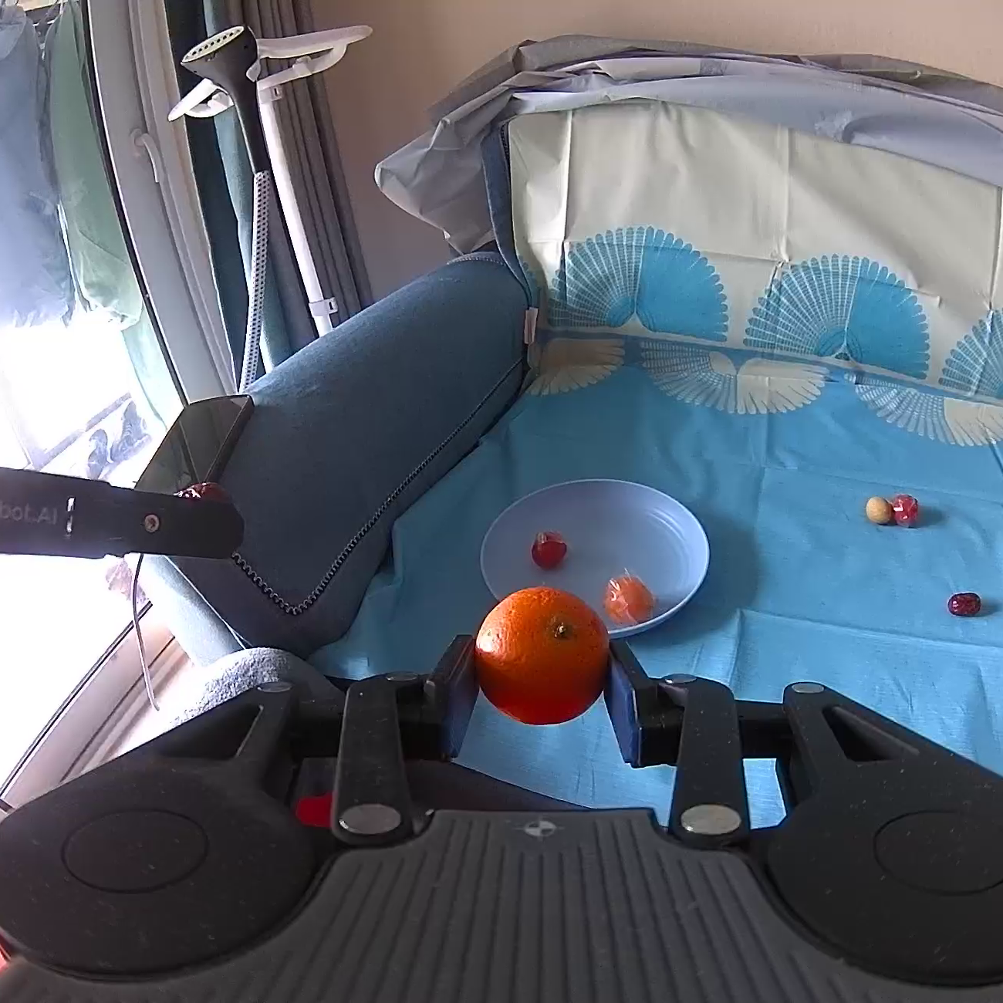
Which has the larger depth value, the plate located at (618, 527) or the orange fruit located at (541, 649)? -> The plate
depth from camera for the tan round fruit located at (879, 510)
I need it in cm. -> 50.3 cm
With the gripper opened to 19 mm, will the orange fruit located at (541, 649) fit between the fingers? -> No
